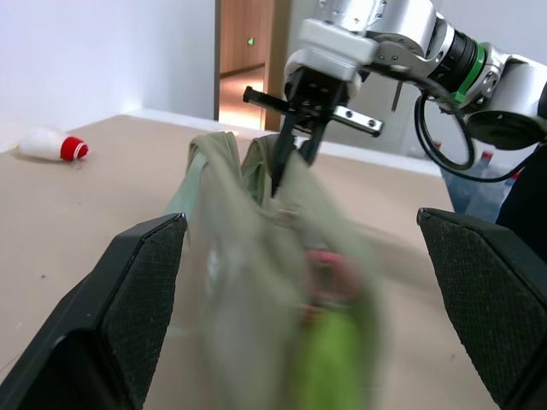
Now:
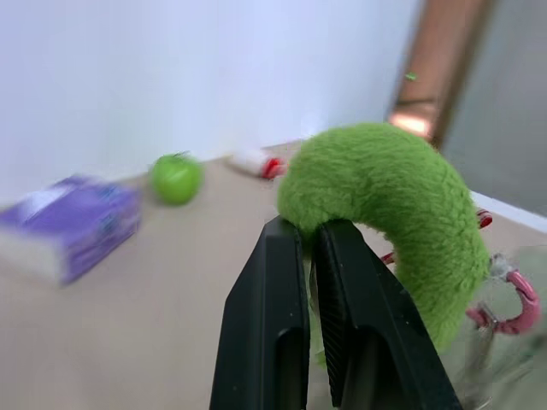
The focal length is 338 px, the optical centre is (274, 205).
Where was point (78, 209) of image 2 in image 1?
out of view
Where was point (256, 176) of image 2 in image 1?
[58, 160]
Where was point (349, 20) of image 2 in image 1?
out of view
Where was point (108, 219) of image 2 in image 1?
out of view
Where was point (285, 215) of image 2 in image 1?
moved
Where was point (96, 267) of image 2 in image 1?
out of view
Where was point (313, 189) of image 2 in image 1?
moved
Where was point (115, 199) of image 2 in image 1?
out of view
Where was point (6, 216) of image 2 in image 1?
out of view
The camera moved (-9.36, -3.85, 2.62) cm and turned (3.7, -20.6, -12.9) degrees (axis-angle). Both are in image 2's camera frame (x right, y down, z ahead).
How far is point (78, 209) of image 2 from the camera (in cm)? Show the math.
Match in image 1: out of view, so can't triangulate
Depth ≈ 35.9 cm
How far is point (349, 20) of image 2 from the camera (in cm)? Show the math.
Match in image 1: out of view, so can't triangulate
Depth ≈ 86.1 cm
